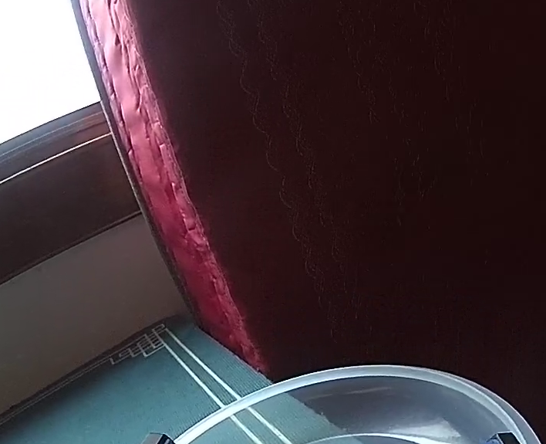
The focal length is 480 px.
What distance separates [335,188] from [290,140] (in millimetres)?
56

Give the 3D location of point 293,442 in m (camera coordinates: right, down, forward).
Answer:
(0.011, 0.141, 0.283)

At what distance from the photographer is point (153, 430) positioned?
0.36 metres

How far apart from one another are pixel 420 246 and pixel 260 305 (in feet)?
0.55

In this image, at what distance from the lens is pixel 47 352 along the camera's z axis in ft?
1.82

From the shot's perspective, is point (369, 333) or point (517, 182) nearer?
point (369, 333)

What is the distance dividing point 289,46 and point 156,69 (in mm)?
109

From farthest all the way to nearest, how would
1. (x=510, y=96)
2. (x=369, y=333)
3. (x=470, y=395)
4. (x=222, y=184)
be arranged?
1. (x=510, y=96)
2. (x=369, y=333)
3. (x=222, y=184)
4. (x=470, y=395)

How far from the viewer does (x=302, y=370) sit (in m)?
0.40

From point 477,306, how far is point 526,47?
342 millimetres

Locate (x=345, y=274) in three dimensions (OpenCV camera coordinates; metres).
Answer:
(0.063, 0.045, 0.409)

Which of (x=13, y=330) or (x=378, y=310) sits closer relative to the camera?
(x=378, y=310)

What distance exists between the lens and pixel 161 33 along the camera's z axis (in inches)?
13.60

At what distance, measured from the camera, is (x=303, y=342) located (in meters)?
0.40

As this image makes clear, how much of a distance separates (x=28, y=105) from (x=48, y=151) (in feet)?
0.39

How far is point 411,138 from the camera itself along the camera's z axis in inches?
17.00

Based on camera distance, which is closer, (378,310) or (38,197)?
(378,310)

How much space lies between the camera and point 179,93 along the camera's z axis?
0.35m

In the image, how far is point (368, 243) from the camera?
1.366 feet

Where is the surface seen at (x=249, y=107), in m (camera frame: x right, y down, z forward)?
(-0.020, -0.091, 0.372)

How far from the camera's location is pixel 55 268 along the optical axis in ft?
1.83

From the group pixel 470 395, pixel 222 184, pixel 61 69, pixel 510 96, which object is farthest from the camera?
pixel 61 69

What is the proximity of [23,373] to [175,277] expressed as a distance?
249 mm
